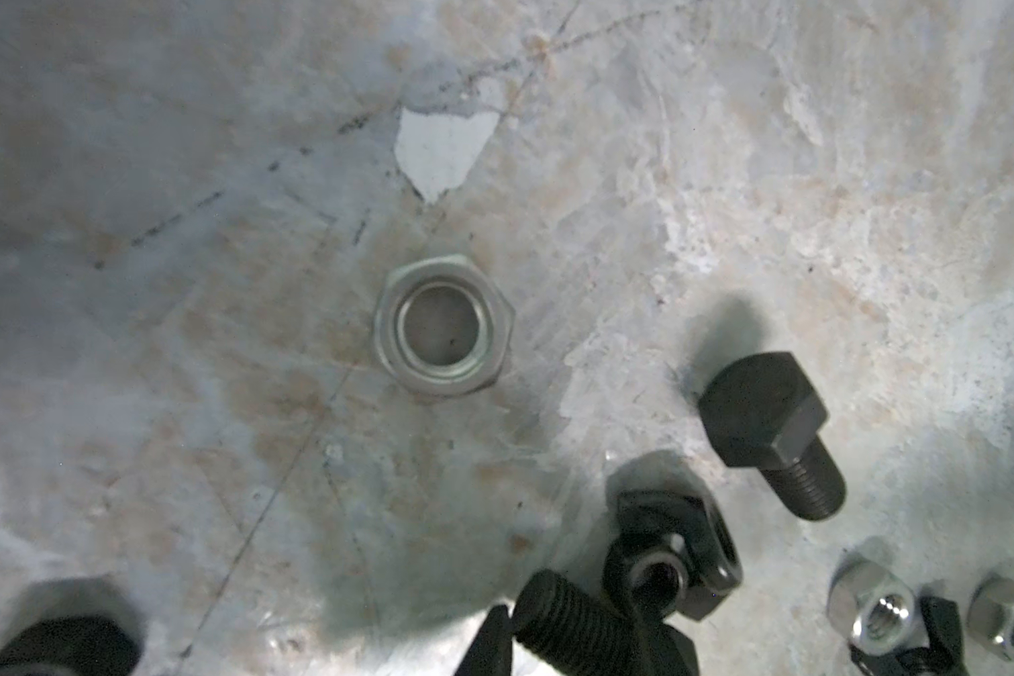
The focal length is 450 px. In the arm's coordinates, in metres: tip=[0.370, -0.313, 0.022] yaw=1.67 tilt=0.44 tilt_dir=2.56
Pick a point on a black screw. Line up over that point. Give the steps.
Black screw: pixel (576, 634)
Where the gripper would land: (566, 628)
Error right in the image ≈ 0.001 m
Error up in the image ≈ 0.000 m
Image right, in the arm's axes = (cos(yaw), sin(yaw)) = (cos(1.67), sin(1.67)) = (-0.099, 0.995)
Image up, in the arm's axes = (-sin(yaw), cos(yaw)) = (-0.995, -0.099)
Move = error right · image right + error up · image up = 0.001 · (-0.099, 0.995) + 0.000 · (-0.995, -0.099) = (0.000, 0.001) m
Goal = tip + move = (0.370, -0.313) + (0.000, 0.001) = (0.370, -0.312) m
Distance to move = √(0.000² + 0.001²) = 0.001 m
Lined up before the move (within 0.02 m)? 0.001 < 0.02, so yes
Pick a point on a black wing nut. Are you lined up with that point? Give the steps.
Black wing nut: pixel (680, 553)
Where the gripper would land: (566, 628)
Error right in the image ≈ 0.029 m
Error up in the image ≈ 0.008 m
Image right, in the arm's axes = (cos(yaw), sin(yaw)) = (cos(1.67), sin(1.67)) = (-0.099, 0.995)
Image up, in the arm's axes = (-sin(yaw), cos(yaw)) = (-0.995, -0.099)
Move = error right · image right + error up · image up = 0.029 · (-0.099, 0.995) + 0.008 · (-0.995, -0.099) = (-0.011, 0.028) m
Goal = tip + move = (0.370, -0.313) + (-0.011, 0.028) = (0.359, -0.285) m
Distance to move = √((-0.011)² + 0.028²) = 0.030 m
Lined up (within 0.02 m)? 0.030 ≥ 0.02, so no
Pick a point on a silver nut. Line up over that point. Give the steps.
Silver nut: pixel (443, 330)
Where the gripper would land: (566, 628)
Error right in the image ≈ -0.022 m
Error up in the image ≈ 0.058 m
Image right, in the arm's axes = (cos(yaw), sin(yaw)) = (cos(1.67), sin(1.67)) = (-0.099, 0.995)
Image up, in the arm's axes = (-sin(yaw), cos(yaw)) = (-0.995, -0.099)
Move = error right · image right + error up · image up = -0.022 · (-0.099, 0.995) + 0.058 · (-0.995, -0.099) = (-0.056, -0.028) m
Goal = tip + move = (0.370, -0.313) + (-0.056, -0.028) = (0.314, -0.341) m
Distance to move = √((-0.056)² + (-0.028)²) = 0.063 m
Lined up before the move (within 0.02 m)? 0.063 ≥ 0.02, so no
